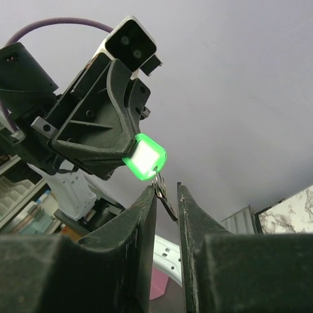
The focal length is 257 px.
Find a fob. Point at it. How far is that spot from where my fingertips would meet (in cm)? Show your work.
Where the fingertips would meet: pixel (166, 191), depth ≈ 14.9 cm
Fob: pixel (144, 156), depth ≈ 15.0 cm
Ahead = object depth − fingertip depth = 15.0 − 14.9 = 0.1 cm
Right of the fingertips ≈ -1.3 cm
Down from the fingertips ≈ -2.0 cm
Distance = √(ahead² + right² + down²) = √(0.1² + (-1.3)² + (-2.0)²) = 2.4 cm
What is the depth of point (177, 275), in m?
0.44
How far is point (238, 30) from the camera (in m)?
0.51
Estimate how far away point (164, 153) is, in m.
0.14
